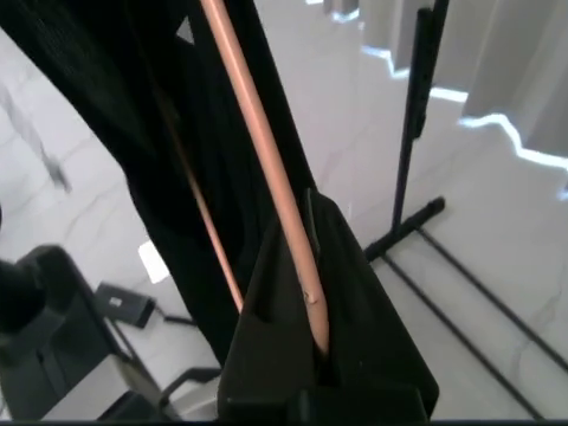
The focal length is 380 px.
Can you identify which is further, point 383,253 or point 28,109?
point 28,109

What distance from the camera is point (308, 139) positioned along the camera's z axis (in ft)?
4.859

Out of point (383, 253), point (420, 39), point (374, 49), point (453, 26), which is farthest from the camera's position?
point (374, 49)

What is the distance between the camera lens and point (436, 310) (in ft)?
3.526

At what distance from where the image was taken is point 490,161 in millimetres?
1289

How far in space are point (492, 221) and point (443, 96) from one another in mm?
542

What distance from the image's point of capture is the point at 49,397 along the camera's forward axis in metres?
0.430

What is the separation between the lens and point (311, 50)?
1.720m

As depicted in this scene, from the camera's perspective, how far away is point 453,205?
4.054 feet

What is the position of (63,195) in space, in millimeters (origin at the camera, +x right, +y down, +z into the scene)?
(-883, -68, 1490)

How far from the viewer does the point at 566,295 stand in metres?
1.046

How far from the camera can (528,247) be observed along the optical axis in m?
1.128

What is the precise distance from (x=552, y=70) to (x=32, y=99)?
214.6cm

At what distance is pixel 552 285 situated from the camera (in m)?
1.065

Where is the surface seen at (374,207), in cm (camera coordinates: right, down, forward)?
(29.6, -1.7, 127.6)

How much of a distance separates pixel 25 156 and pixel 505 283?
1.913 m

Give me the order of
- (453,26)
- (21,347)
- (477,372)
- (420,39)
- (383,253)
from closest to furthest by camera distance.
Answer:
(21,347)
(420,39)
(477,372)
(383,253)
(453,26)

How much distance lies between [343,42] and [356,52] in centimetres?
9.6

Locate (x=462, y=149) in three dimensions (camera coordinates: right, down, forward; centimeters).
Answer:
(60.9, -21.7, 133.3)

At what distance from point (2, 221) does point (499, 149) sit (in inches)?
74.36

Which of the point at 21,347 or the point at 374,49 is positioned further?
the point at 374,49

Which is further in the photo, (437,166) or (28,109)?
(28,109)

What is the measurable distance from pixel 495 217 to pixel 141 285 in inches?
44.99
